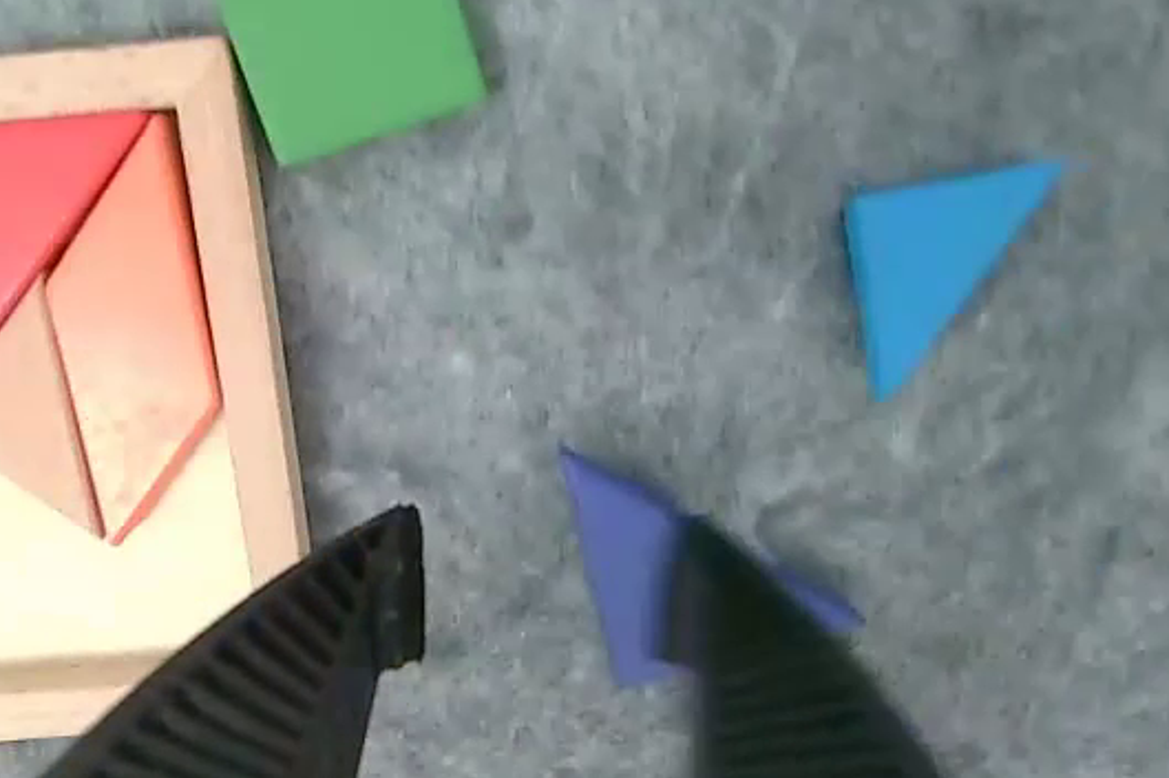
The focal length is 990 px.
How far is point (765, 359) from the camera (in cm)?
18.0
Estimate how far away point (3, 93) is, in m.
0.162
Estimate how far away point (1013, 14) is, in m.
0.164
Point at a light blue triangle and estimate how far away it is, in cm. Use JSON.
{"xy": [931, 253], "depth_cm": 16.9}
